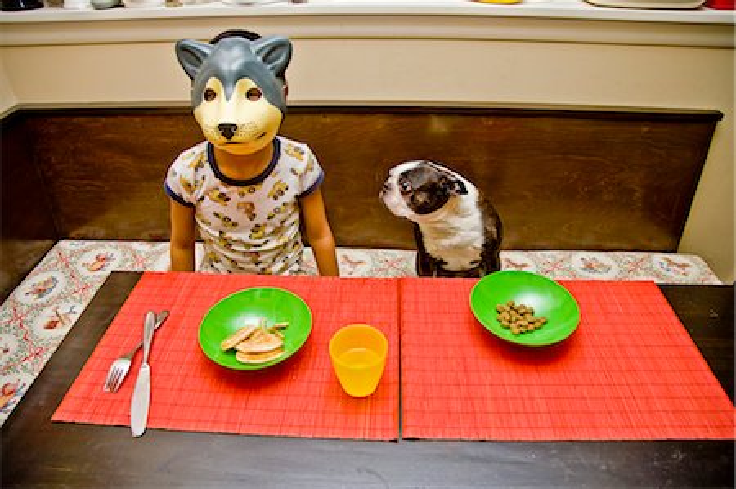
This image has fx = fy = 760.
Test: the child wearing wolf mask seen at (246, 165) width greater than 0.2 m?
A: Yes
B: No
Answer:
A
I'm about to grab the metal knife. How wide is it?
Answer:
0.018 m.
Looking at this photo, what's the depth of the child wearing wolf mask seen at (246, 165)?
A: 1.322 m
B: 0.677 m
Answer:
A
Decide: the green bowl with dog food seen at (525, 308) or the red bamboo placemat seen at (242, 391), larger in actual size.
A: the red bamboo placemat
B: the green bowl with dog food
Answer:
A
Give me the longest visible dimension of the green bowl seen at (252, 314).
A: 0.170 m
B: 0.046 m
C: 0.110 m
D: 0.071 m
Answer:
A
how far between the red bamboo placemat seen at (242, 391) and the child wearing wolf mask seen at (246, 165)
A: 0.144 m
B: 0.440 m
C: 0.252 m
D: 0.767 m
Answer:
B
